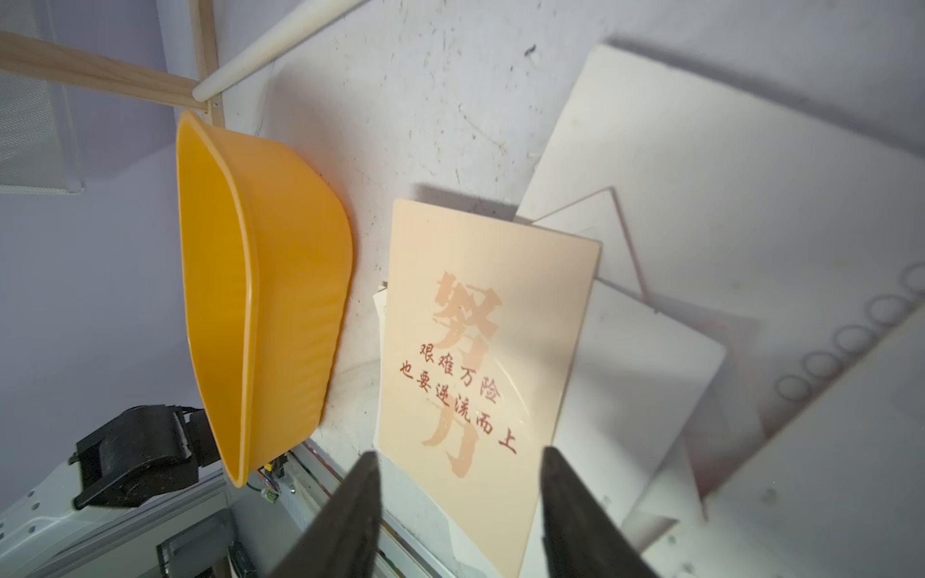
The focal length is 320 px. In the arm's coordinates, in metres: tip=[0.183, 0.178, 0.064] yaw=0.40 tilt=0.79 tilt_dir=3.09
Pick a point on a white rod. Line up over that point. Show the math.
White rod: at (277, 43)
Spot straight below the gripper: (536, 407)
Offset right in the picture ≈ -0.186 m
Offset up in the picture ≈ 0.177 m
Picture right, in the arm's axes = (cos(yaw), sin(yaw)) = (cos(0.40), sin(0.40)) = (0.921, 0.389)
Picture up, in the arm's axes = (-sin(yaw), cos(yaw)) = (-0.389, 0.921)
Move = offset right × picture right + offset up × picture up = -0.186 × (0.921, 0.389) + 0.177 × (-0.389, 0.921) = (-0.240, 0.091) m
New position = tip + move = (0.183, 0.178) + (-0.240, 0.091) = (-0.057, 0.269) m
Length of the move = √((-0.240)² + 0.091²) = 0.257 m
Lined up already (within 0.02 m)? 0.257 ≥ 0.02, so no
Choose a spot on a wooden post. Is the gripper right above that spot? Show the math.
Wooden post: at (91, 73)
Spot straight below the gripper: (536, 407)
Offset right in the picture ≈ -0.394 m
Offset up in the picture ≈ 0.192 m
Picture right, in the arm's axes = (cos(yaw), sin(yaw)) = (cos(0.40), sin(0.40)) = (0.921, 0.389)
Picture up, in the arm's axes = (-sin(yaw), cos(yaw)) = (-0.389, 0.921)
Move = offset right × picture right + offset up × picture up = -0.394 × (0.921, 0.389) + 0.192 × (-0.389, 0.921) = (-0.438, 0.024) m
New position = tip + move = (0.183, 0.178) + (-0.438, 0.024) = (-0.255, 0.202) m
Length of the move = √((-0.438)² + 0.024²) = 0.439 m
Lined up (within 0.02 m)? 0.439 ≥ 0.02, so no
